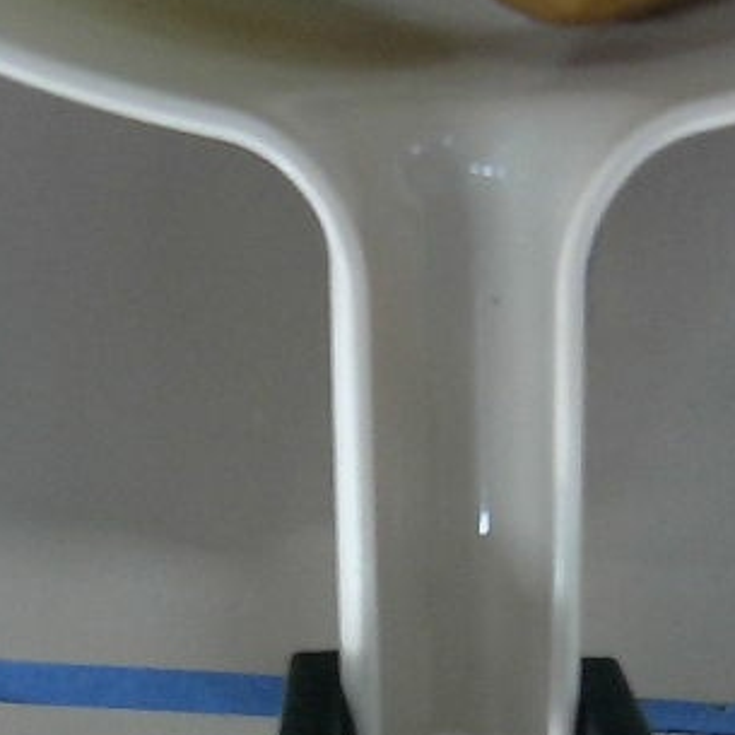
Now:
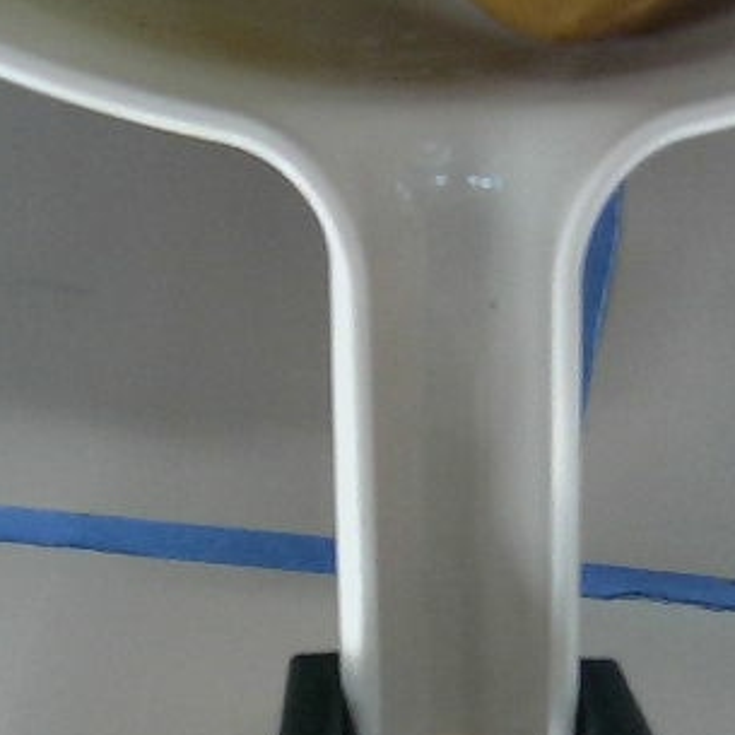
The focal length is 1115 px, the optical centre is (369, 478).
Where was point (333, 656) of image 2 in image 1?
on the gripper
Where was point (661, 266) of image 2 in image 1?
[636, 356]
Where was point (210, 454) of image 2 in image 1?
[112, 584]
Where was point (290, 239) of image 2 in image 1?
[200, 334]
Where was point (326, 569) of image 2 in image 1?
[254, 711]
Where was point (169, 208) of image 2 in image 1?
[52, 300]
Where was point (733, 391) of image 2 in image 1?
[720, 495]
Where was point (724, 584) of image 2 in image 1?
[711, 709]
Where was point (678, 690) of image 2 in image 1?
out of view
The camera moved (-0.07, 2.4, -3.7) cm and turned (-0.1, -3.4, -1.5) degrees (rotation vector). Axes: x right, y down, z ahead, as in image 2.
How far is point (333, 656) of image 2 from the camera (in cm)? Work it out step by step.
In image 1: it moves with the camera, so can't triangulate
Estimated depth ≈ 14.6 cm
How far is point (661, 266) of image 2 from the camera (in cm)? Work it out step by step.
In image 1: (636, 356)
Lens distortion: small
Without the rotation = (636, 356) rotated by (0.1, 3.4, 1.5) degrees = (710, 360)
Shift in y = 360 - 266 = 94 px
Pixels from centre = 360 - 478 = -118 px
Depth = (focal length · move down - pixels from centre · move ahead) / shift = (1115 · 2.4 - (-118) · (-3.7)) / 94 = (2676 - 436.6) / 94 = 2239.4 / 94 = 23.8 cm
